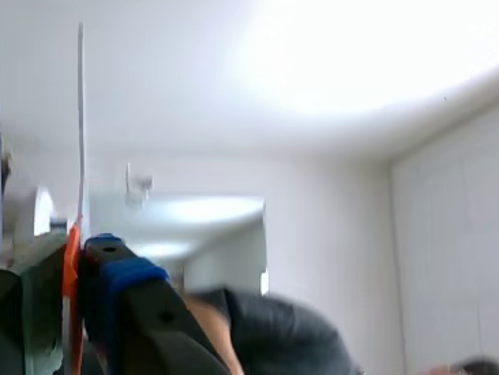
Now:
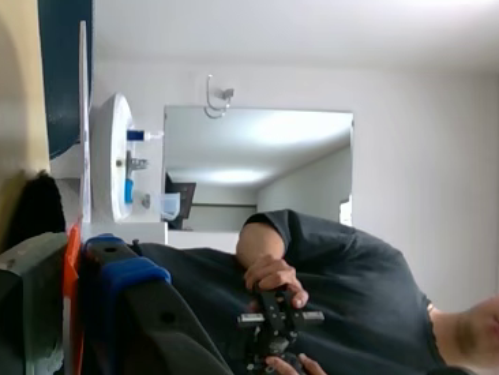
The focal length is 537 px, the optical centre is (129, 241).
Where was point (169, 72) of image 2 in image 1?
[90, 162]
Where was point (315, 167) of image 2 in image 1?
[233, 246]
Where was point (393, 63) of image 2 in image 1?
[296, 152]
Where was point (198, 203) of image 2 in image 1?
hidden
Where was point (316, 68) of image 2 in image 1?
[228, 157]
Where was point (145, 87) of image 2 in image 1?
[67, 176]
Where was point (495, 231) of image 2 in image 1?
[398, 303]
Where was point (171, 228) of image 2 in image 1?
hidden
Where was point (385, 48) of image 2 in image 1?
[287, 140]
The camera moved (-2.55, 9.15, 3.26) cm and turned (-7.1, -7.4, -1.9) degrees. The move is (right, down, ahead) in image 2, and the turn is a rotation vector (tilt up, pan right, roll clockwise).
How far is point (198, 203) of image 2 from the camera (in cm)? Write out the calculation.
In image 1: hidden, so can't triangulate
Depth by eye ≈ 318.3 cm
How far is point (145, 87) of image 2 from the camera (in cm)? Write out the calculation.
In image 1: (67, 176)
Lens distortion: small
With the camera's turn undone = (67, 176) rotated by (7.1, 7.4, 1.9) degrees = (139, 107)
Disparity in y = 107 − 87 = 20 px
Pixels from centre = 107 − 241 = -134 px
Depth = (focal length × move down − pixels from centre × move ahead) ÷ disparity = (537 × 9.15 − (-134) × 3.26) ÷ 20 = (4913.55 − (-436.84)) ÷ 20 = 5350.39 ÷ 20 = 267.5 cm
